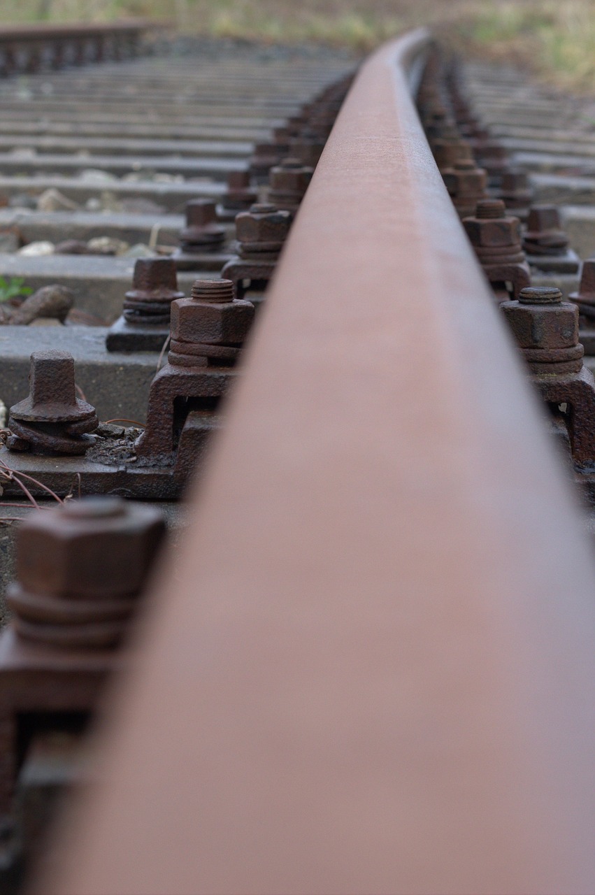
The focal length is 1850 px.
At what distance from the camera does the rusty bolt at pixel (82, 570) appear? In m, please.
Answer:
around 0.526 metres
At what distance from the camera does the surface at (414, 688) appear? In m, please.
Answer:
around 0.415 metres
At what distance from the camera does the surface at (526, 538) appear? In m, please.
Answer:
around 0.448 metres
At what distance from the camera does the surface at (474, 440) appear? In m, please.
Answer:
around 0.471 metres
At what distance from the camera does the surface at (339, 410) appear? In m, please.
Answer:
around 0.485 metres
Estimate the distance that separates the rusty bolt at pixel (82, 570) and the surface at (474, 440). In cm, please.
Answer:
around 12.5 centimetres
